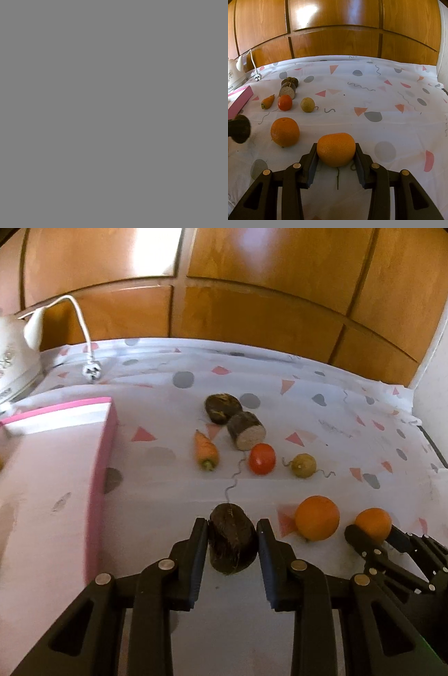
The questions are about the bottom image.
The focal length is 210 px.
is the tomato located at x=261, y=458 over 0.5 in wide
yes
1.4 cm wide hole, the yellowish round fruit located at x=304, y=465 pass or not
no
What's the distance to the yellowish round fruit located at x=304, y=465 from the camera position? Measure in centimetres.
20.4 cm
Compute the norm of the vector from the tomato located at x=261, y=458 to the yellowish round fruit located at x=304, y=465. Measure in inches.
1.8 in
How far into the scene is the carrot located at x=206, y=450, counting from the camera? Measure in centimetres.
19.1 cm
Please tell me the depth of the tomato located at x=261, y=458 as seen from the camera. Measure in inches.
7.6 in
